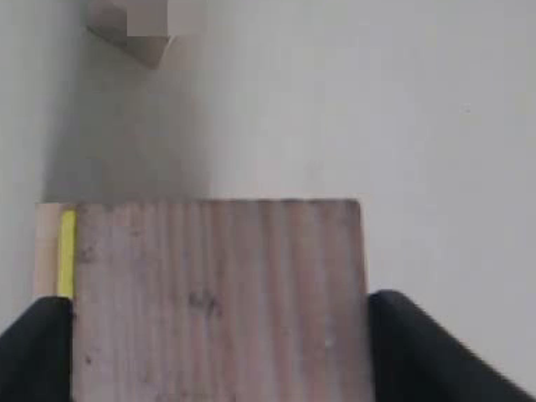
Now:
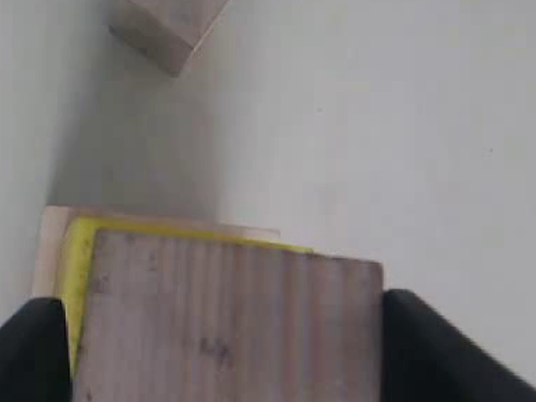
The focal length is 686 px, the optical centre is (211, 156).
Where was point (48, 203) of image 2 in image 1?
[41, 201]
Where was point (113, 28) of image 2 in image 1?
[91, 27]
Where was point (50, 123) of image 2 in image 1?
[38, 124]
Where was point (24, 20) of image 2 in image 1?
[3, 27]
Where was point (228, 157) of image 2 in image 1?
[213, 141]
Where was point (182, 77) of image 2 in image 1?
[161, 68]
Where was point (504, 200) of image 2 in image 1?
[485, 159]
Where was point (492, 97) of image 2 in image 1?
[465, 60]
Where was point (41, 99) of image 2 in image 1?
[27, 102]
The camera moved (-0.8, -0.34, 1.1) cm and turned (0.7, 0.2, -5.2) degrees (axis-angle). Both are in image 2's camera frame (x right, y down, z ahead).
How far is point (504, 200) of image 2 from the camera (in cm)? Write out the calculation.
Same point in image 1: (485, 159)
Lens distortion: small
With the camera's turn undone = (485, 159) rotated by (-0.7, -0.2, 5.2) degrees = (481, 192)
Disparity in x = 481 - 504 = -23 px
Pixels from centre = 481 - 211 = 270 px
Depth = (focal length * move right - pixels from centre * move ahead) / disparity = (686 * (-0.8) - 270 * 1.1) / (-23) = (-548.8 - 297) / (-23) = -845.8 / (-23) = 36.8 cm
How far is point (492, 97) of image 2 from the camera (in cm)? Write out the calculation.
Same point in image 1: (465, 60)
Lens distortion: small
With the camera's turn undone = (465, 60) rotated by (-0.7, -0.2, 5.2) degrees = (469, 92)
Disparity in x = 469 - 492 = -23 px
Pixels from centre = 469 - 211 = 258 px
Depth = (focal length * move right - pixels from centre * move ahead) / disparity = (686 * (-0.8) - 258 * 1.1) / (-23) = (-548.8 - 283.8) / (-23) = -832.6 / (-23) = 36.2 cm
